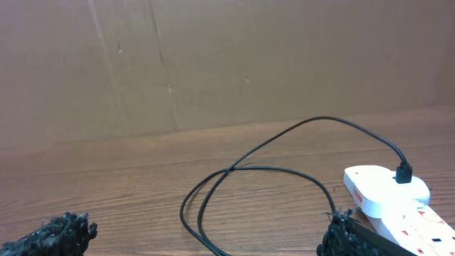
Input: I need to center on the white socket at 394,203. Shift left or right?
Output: Right.
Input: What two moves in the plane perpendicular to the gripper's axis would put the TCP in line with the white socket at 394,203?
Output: Right: 20.1cm; down: 10.6cm.
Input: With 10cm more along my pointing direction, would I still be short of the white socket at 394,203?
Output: Yes.
